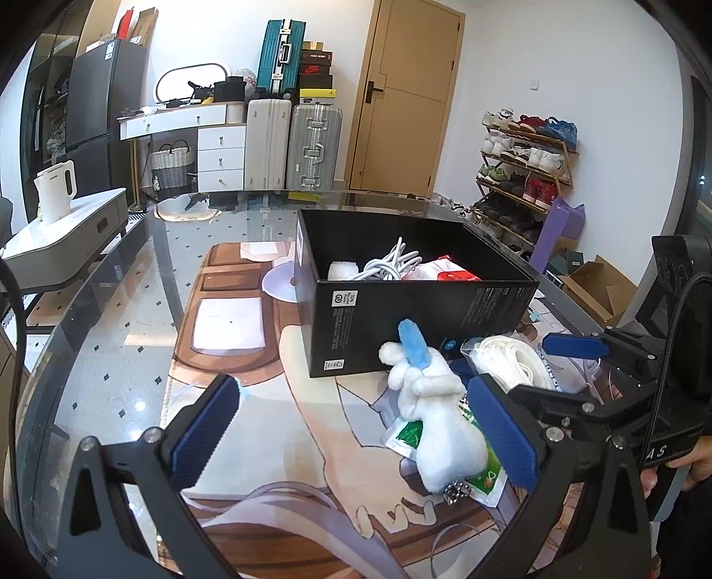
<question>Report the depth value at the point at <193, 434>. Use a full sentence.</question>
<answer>The point at <193, 434> is at a depth of 65 millimeters.</answer>
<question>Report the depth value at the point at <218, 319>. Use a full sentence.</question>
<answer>The point at <218, 319> is at a depth of 201 millimeters.</answer>
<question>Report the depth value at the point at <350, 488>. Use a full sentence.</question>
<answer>The point at <350, 488> is at a depth of 115 millimeters.</answer>
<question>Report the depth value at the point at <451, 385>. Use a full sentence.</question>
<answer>The point at <451, 385> is at a depth of 129 millimeters.</answer>
